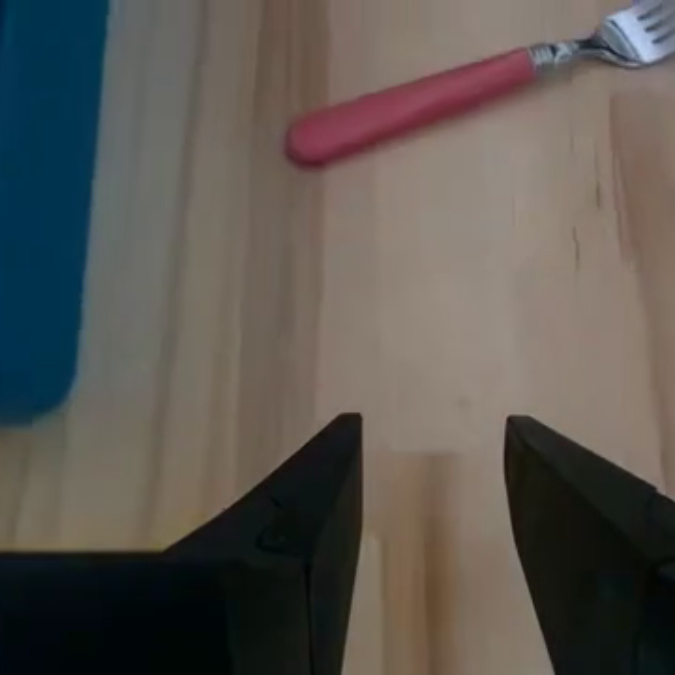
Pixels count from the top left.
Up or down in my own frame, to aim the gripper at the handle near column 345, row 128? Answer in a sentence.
For pointing at the handle near column 345, row 128, the required vertical shift in the end effector's frame is up.
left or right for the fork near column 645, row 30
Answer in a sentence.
In the photo, the fork near column 645, row 30 is found to the right of the gripper.
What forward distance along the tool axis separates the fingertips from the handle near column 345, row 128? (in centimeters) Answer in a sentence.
The remaining forward travel before the fingers are even with the handle near column 345, row 128 is 13.9 cm.
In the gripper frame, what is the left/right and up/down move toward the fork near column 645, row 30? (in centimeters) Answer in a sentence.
To center the fork near column 645, row 30 on the tool axis, the gripper moves 9.1 cm to the right and 9.1 cm up.
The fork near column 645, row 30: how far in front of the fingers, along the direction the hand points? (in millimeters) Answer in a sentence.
Measured along the approach axis, the fingertips are short of the fork near column 645, row 30 by 177 mm.
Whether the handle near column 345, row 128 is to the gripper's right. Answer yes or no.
No
